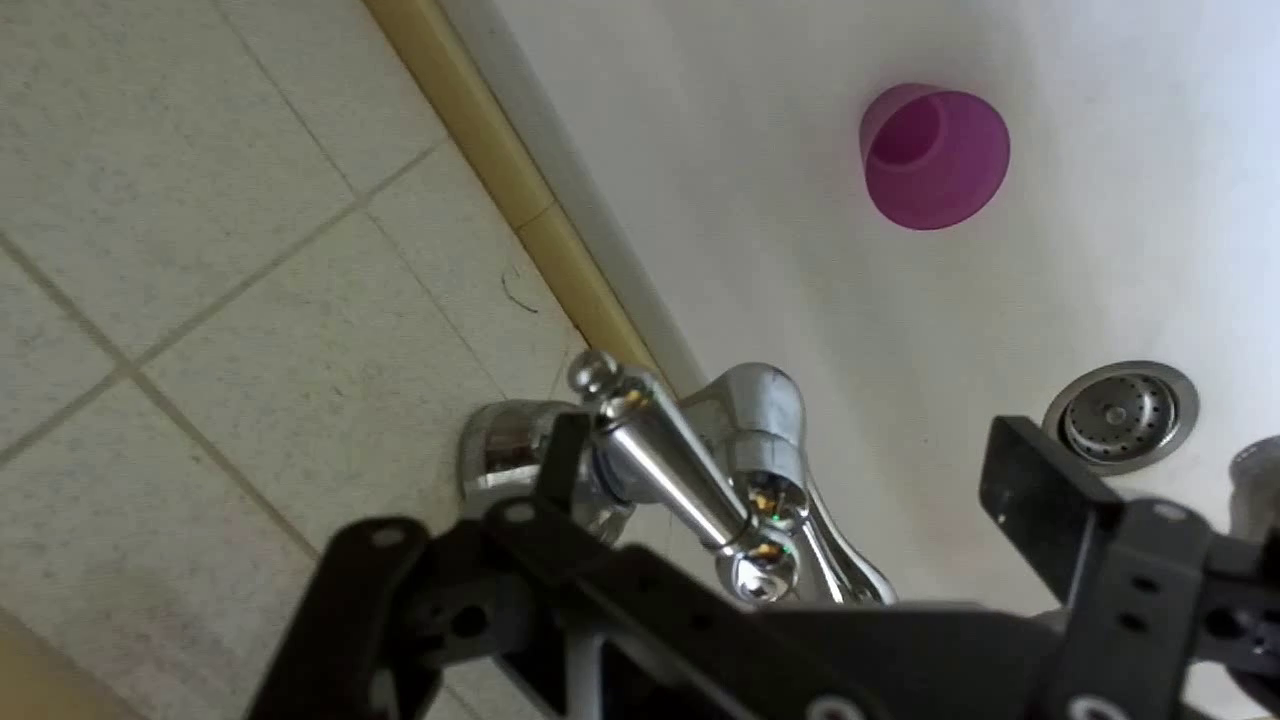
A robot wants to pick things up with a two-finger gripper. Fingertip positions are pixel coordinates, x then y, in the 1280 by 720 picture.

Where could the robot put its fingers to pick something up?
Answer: [[863, 206], [990, 90]]

